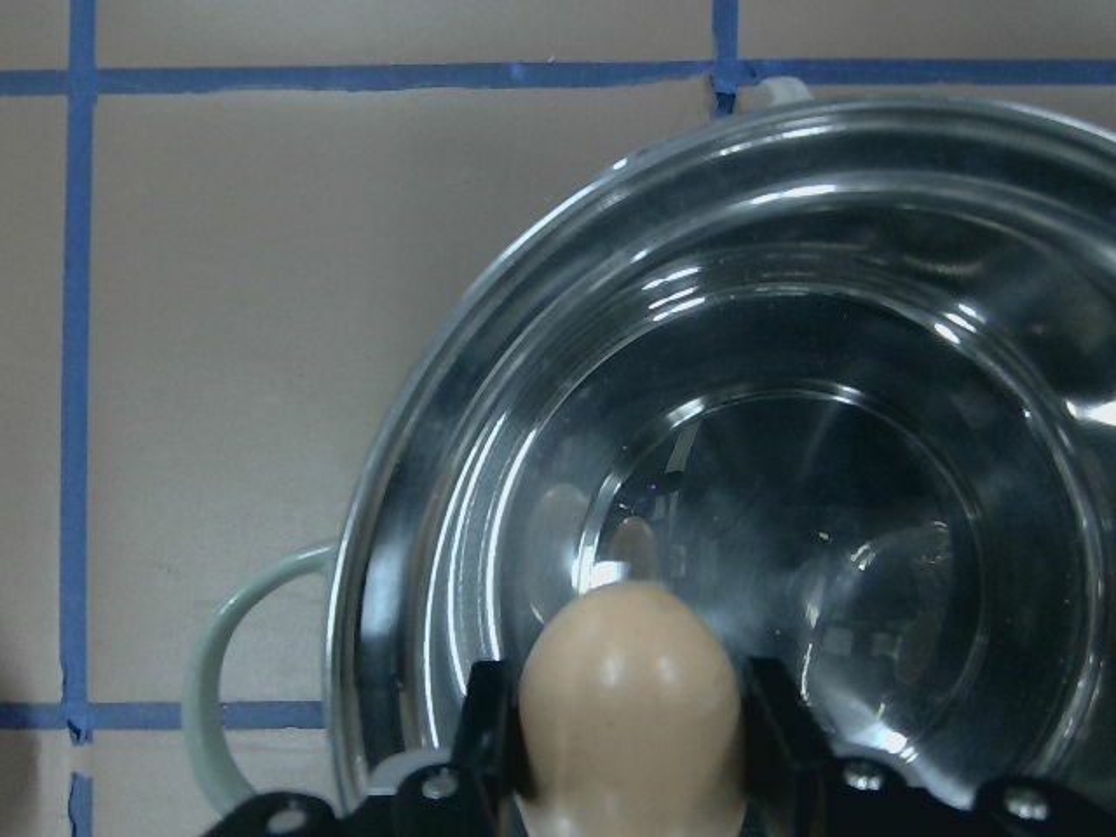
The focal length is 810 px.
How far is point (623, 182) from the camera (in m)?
0.169
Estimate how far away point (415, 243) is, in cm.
30.0
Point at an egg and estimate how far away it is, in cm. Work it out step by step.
Position in the image: (630, 689)
Endpoints: (520, 708), (740, 708)
Apparent size = 740 - 520 = 220 px
Real size ≈ 3.9 cm
Distance = focal length * real size / apparent size = 810 * 3.9 / 220 = 14.4 cm
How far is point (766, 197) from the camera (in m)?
0.183
